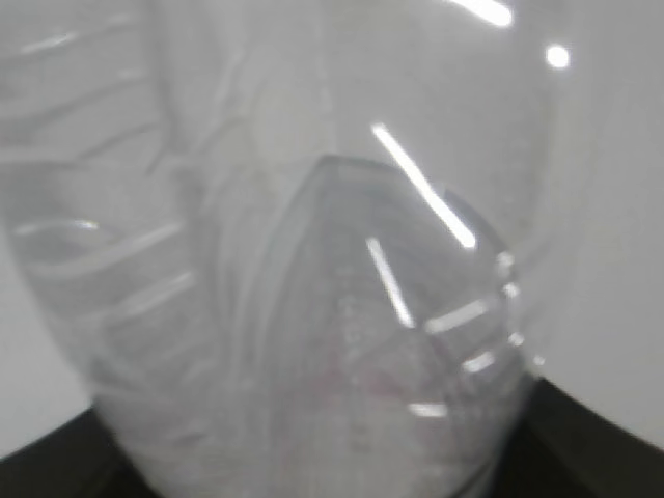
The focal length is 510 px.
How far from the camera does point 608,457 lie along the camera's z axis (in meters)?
0.07

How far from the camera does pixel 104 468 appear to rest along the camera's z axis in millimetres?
65

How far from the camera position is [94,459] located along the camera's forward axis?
0.07 metres

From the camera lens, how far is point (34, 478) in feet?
0.20

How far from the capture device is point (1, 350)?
27.0 centimetres

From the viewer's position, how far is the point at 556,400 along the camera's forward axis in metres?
0.08

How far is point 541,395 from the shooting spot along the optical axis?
83 mm

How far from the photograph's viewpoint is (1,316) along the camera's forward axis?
278mm
